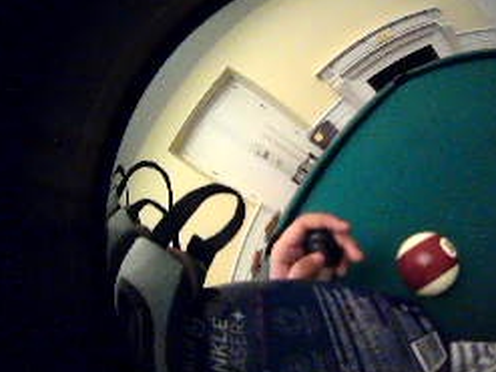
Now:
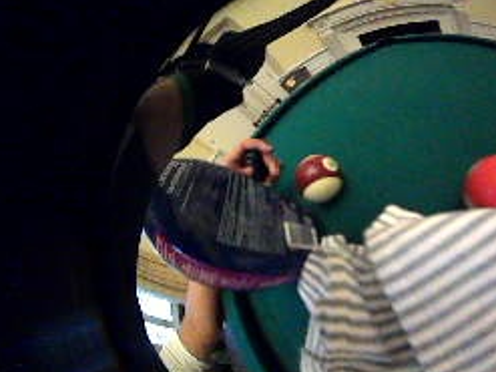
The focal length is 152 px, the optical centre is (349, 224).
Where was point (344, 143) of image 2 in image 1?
[428, 204]
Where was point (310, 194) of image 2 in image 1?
[424, 289]
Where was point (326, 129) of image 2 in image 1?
[393, 186]
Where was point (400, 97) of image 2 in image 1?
[467, 137]
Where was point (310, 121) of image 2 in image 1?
[365, 177]
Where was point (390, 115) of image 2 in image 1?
[470, 162]
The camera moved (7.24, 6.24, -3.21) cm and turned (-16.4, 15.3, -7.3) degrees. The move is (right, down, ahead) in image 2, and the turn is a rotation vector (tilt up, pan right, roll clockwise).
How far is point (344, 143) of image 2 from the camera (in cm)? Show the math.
Match in image 1: (428, 204)
Lens distortion: too large to triangulate
Estimated depth ≈ 24.1 cm
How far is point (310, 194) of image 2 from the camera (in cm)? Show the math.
Match in image 1: (424, 289)
Lens distortion: too large to triangulate
Estimated depth ≈ 17.8 cm
